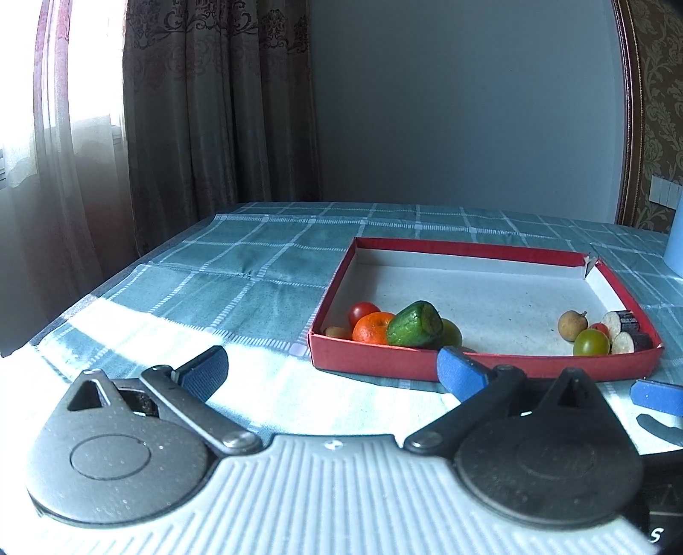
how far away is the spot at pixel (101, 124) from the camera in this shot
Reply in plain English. Seen from the camera, the spot at pixel (101, 124) lies at a depth of 0.586m.
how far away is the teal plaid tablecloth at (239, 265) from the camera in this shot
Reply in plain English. Seen from the camera, the teal plaid tablecloth at (239, 265) lies at a depth of 0.404m.
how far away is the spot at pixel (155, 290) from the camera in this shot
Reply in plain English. Seen from the camera, the spot at pixel (155, 290) lies at a depth of 0.355m.
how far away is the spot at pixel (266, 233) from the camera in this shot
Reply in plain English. Seen from the camera, the spot at pixel (266, 233) lies at a depth of 0.516m.
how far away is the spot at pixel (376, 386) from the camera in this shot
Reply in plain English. Seen from the camera, the spot at pixel (376, 386) lies at a depth of 0.219m.
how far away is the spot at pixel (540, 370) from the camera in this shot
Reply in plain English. Seen from the camera, the spot at pixel (540, 370) lies at a depth of 0.186m.
